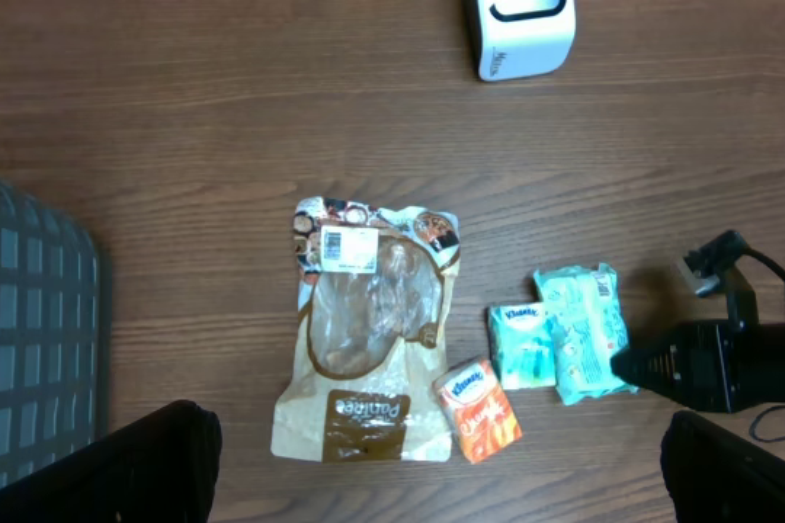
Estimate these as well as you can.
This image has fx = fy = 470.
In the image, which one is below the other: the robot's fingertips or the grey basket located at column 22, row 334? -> The robot's fingertips appear below the grey basket located at column 22, row 334 in the image.
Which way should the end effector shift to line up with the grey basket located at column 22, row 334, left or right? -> Compared with the jaws, the grey basket is off to the left.
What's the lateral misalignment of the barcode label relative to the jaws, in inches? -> The left/right displacement of the barcode label relative to the tool tip is 3.1 inches left.
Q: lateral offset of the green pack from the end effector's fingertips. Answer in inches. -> The left/right gap between the gripper fingers and the green pack measures 5.2 inches right.
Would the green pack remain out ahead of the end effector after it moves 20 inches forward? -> no
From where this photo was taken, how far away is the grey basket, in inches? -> The camera sees the grey basket at a depth of 11.4 inches.
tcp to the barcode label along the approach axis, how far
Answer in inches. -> The approach depth from the fingertips to the barcode label is about 11.9 inches.
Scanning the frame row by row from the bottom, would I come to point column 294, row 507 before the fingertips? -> Yes.
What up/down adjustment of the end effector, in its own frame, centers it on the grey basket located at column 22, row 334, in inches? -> For the arm to point straight at the grey basket located at column 22, row 334, its up/down shift in the end effector's frame is 3.8 inches down.
